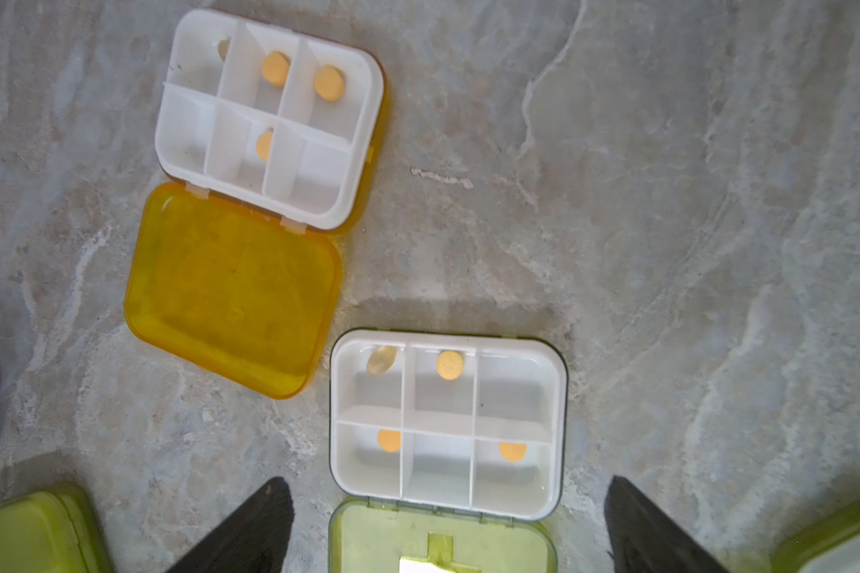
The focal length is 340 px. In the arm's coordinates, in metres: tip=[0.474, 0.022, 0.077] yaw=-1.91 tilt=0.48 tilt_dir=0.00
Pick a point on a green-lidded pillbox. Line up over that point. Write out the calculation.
Green-lidded pillbox: pixel (447, 421)
Spot straight below the gripper: (465, 421)
Gap right in the image ≈ -0.008 m
Gap up in the image ≈ -0.002 m
Image right, in the arm's axes = (cos(yaw), sin(yaw)) = (cos(-1.91), sin(-1.91)) = (-0.333, -0.943)
Image up, in the arm's axes = (-sin(yaw), cos(yaw)) = (0.943, -0.333)
Move = gap right × image right + gap up × image up = -0.008 × (-0.333, -0.943) + (-0.002) × (0.943, -0.333) = (0.001, 0.008) m
Goal = tip + move = (0.474, 0.022) + (0.001, 0.008) = (0.475, 0.030) m
Length of the move = √(0.001² + 0.008²) = 0.008 m
Lined up before moving (within 0.02 m)? 0.008 < 0.02, so yes
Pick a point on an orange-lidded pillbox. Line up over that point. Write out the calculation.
Orange-lidded pillbox: pixel (265, 115)
Spot straight below the gripper: (465, 421)
Gap right in the image ≈ -0.084 m
Gap up in the image ≈ 0.121 m
Image right, in the arm's axes = (cos(yaw), sin(yaw)) = (cos(-1.91), sin(-1.91)) = (-0.333, -0.943)
Image up, in the arm's axes = (-sin(yaw), cos(yaw)) = (0.943, -0.333)
Move = gap right × image right + gap up × image up = -0.084 × (-0.333, -0.943) + 0.121 × (0.943, -0.333) = (0.142, 0.039) m
Goal = tip + move = (0.474, 0.022) + (0.142, 0.039) = (0.616, 0.061) m
Length of the move = √(0.142² + 0.039²) = 0.147 m
Lined up before moving (within 0.02 m)? 0.147 ≥ 0.02, so no
